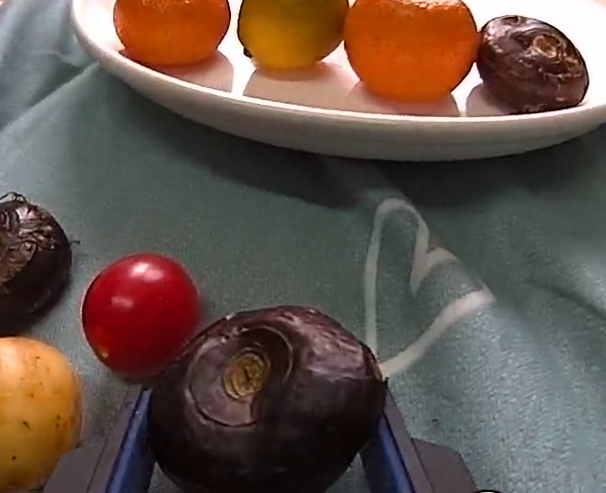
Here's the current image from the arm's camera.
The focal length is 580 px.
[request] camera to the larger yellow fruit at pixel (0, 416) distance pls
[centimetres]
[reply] 10.1
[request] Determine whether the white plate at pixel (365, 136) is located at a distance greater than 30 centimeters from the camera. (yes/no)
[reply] No.
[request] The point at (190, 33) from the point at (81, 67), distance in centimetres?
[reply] 6.5
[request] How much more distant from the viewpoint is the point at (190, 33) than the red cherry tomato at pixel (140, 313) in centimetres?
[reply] 7.0
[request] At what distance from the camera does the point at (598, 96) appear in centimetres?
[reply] 18.6
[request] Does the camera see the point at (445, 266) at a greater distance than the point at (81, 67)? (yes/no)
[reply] No.
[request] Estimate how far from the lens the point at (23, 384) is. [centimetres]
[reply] 10.8
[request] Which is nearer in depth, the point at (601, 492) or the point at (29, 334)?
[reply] point at (601, 492)
